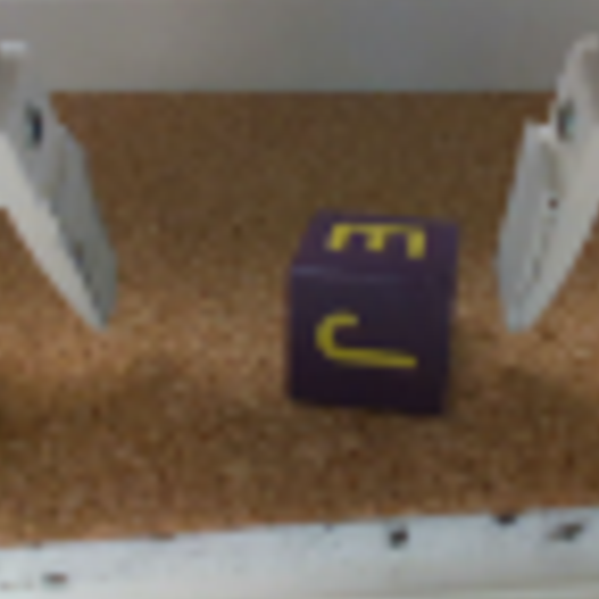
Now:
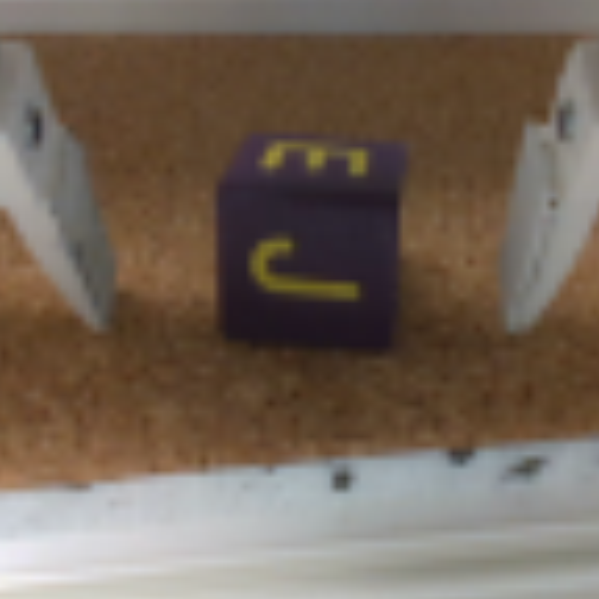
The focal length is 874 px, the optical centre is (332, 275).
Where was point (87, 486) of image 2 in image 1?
[171, 537]
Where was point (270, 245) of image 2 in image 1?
[336, 319]
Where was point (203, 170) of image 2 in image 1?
[267, 233]
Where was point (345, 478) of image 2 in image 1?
[400, 536]
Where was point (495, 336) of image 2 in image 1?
[538, 404]
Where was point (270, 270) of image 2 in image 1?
[336, 341]
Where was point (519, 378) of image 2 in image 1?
[562, 445]
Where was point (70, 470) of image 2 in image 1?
[157, 522]
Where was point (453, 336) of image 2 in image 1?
[500, 403]
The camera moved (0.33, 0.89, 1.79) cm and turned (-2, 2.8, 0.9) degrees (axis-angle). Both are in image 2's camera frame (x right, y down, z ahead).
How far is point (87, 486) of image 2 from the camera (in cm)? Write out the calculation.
Match in image 1: (171, 537)
Lens distortion: small
With the camera's turn undone = (171, 537) rotated by (2, -2.8, -0.9) degrees = (132, 509)
Shift in x = 132 − 87 = 45 px
Pixels from centre = 132 − 332 = -200 px
Depth = (focal length × move right − pixels from centre × move ahead) ÷ shift = (874 × 0.33 − (-200) × 1.79) ÷ 45 = (288.42 − (-358)) ÷ 45 = 646.42 ÷ 45 = 14.4 cm
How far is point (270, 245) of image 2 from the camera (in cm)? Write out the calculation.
Match in image 1: (336, 319)
Lens distortion: small
With the camera's turn undone = (336, 319) rotated by (2, -2.8, -0.9) degrees = (294, 289)
Shift in y = 289 − 245 = 44 px
Pixels from centre = 289 − 275 = 14 px
Depth = (focal length × move down − pixels from centre × move ahead) ÷ shift = (874 × 0.89 − 14 × 1.79) ÷ 44 = (777.86 − 25.06) ÷ 44 = 752.8 ÷ 44 = 17.1 cm
